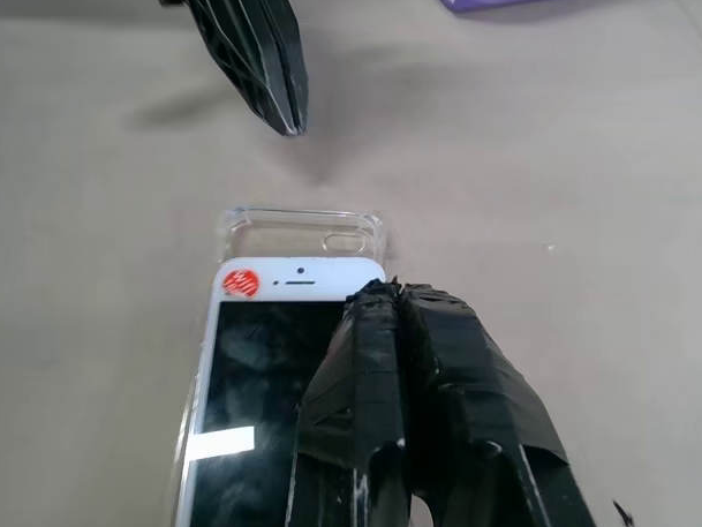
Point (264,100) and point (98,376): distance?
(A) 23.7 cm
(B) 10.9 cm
(B)
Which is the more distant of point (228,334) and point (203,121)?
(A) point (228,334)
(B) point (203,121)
(B)
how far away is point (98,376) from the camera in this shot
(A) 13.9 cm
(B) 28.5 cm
(A)
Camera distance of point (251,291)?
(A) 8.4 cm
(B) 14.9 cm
(B)
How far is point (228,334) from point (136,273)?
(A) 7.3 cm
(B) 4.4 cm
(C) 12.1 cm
(B)
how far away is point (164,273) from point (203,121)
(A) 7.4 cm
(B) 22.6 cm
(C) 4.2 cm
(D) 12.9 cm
(A)
